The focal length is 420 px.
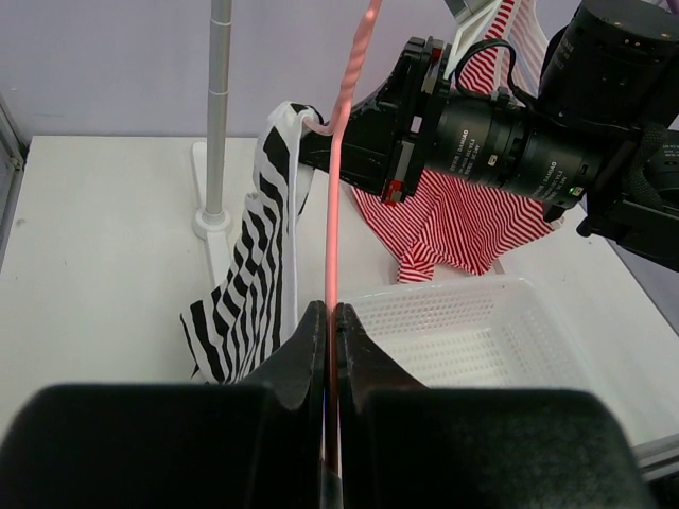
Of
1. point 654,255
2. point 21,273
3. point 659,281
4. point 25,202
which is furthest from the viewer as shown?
point 659,281

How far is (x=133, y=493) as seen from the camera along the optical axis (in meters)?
0.028

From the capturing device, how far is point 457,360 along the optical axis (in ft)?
2.083

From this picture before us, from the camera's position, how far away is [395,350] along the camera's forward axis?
2.038ft

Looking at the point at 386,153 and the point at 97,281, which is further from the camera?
the point at 97,281

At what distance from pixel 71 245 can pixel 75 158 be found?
19.2 centimetres

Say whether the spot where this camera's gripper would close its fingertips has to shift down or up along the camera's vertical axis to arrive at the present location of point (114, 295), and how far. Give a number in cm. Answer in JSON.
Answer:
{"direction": "down", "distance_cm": 3.3}

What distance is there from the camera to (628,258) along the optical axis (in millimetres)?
879

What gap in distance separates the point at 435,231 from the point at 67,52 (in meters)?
0.667

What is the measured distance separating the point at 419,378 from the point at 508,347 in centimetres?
16.5

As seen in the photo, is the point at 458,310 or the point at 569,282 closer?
the point at 458,310

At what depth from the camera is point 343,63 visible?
2.478ft

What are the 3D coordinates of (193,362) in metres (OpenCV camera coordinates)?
(-0.195, 0.138, 0.546)

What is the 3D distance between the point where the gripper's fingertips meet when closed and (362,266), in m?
0.556

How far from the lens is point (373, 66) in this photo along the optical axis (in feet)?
2.540

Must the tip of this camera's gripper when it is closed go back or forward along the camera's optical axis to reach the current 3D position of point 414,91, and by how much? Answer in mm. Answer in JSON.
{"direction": "forward", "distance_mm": 105}

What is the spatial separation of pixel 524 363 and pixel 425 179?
403 millimetres

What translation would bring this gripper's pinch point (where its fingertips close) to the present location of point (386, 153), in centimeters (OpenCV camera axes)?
(3.3, -9.2, 13.5)

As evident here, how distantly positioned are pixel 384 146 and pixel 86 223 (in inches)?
21.77

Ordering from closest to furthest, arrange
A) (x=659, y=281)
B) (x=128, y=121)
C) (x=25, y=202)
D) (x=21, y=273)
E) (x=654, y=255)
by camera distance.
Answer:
1. (x=654, y=255)
2. (x=21, y=273)
3. (x=25, y=202)
4. (x=128, y=121)
5. (x=659, y=281)

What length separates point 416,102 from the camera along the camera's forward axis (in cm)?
25.8

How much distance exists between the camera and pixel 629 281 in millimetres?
827

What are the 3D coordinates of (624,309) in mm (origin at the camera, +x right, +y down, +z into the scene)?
(539, 97, 778)

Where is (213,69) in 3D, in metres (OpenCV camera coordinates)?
(-0.143, -0.213, 0.462)

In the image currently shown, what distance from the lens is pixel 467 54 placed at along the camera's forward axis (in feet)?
0.808

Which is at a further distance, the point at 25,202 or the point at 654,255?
the point at 25,202

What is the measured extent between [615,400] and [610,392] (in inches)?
0.49
